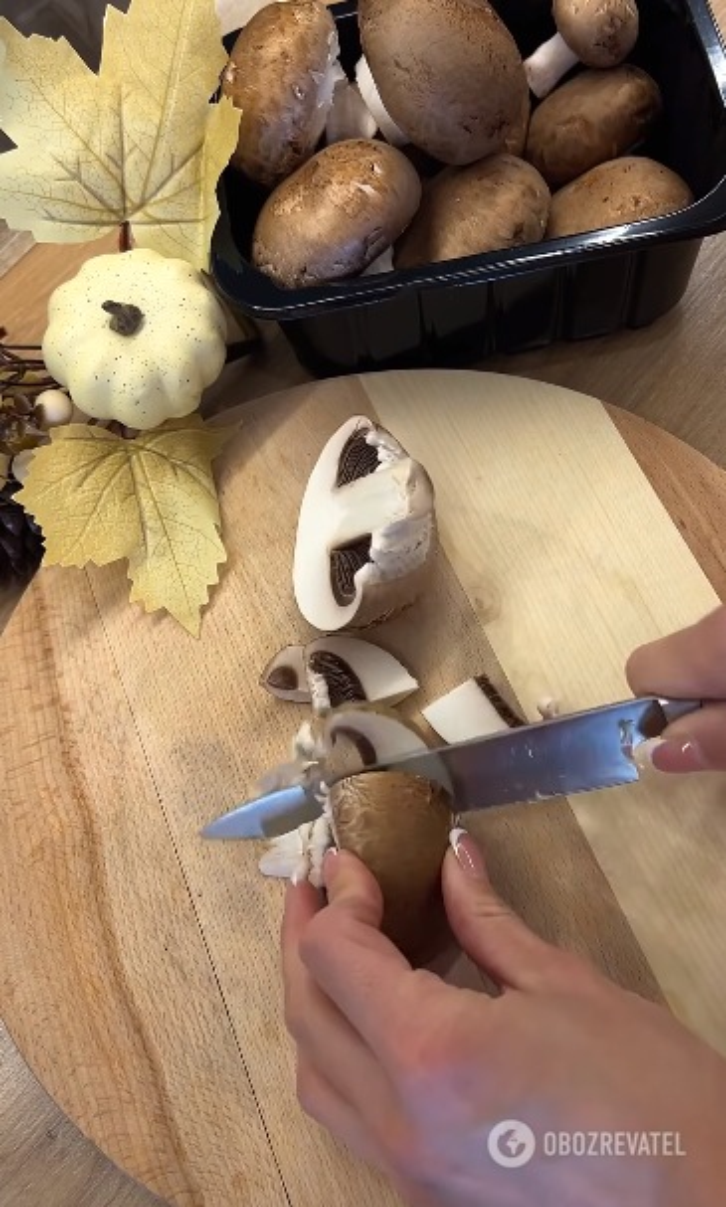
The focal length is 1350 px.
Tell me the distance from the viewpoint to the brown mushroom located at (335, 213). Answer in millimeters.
419 mm, roughly.

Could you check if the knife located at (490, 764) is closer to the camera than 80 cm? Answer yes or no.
Yes

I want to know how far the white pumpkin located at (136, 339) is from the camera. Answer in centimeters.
I'd say 43.7 cm.

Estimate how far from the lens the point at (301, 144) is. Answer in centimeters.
Roughly 44.4 cm from the viewpoint.

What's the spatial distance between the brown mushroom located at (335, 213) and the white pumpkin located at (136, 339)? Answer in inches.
Approximately 3.0 in.

